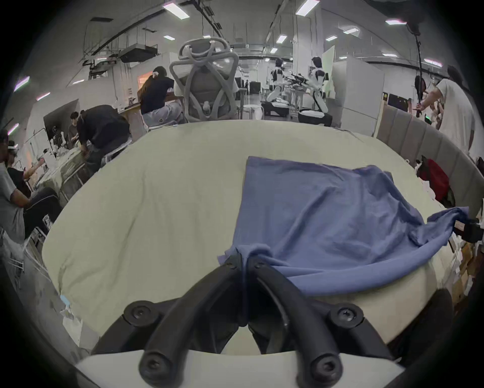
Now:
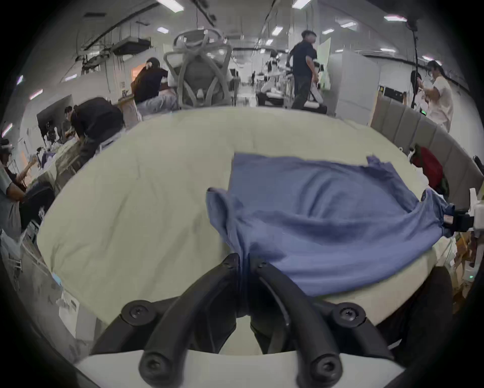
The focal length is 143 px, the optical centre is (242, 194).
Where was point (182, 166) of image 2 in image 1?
[188, 193]
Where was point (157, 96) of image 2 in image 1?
[163, 106]
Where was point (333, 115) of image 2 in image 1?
[338, 125]
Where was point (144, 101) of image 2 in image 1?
[150, 112]
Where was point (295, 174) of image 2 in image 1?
[306, 206]
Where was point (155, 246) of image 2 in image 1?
[164, 283]
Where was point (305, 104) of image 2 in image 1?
[311, 114]
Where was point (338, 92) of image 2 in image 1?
[343, 101]
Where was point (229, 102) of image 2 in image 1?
[235, 114]
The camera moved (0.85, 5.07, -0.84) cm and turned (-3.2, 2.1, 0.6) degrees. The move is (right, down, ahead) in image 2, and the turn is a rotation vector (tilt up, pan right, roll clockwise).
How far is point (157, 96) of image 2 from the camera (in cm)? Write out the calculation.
Match in image 1: (163, 106)
Lens distortion: too large to triangulate
Estimated depth ≈ 107.8 cm
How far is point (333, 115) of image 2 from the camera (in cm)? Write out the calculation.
Match in image 1: (338, 125)
Lens distortion: too large to triangulate
Estimated depth ≈ 244.1 cm
